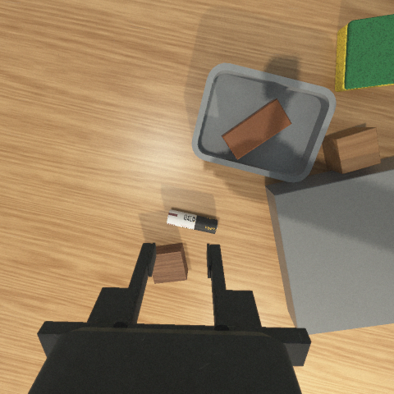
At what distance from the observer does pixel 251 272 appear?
38.0 cm

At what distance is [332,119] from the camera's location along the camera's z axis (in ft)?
1.037

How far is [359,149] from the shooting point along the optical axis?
0.285 m

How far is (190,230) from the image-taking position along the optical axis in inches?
14.41

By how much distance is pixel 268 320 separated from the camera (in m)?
0.403

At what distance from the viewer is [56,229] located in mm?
375

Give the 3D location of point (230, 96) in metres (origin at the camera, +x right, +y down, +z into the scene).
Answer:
(0.042, -0.126, 0.310)

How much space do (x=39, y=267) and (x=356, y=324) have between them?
0.480 metres

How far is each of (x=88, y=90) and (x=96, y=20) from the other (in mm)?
81

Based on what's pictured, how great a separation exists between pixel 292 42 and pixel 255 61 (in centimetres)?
4.7

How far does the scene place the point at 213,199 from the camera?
351mm

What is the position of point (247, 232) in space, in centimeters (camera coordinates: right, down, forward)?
(7.3, 5.3, 36.3)

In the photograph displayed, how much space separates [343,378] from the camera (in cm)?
42.9

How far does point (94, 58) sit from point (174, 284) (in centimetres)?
34.1

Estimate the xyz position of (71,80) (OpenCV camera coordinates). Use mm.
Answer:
(-164, -153, 315)

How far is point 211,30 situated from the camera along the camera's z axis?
0.294 metres

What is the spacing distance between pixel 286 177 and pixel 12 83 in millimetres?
380
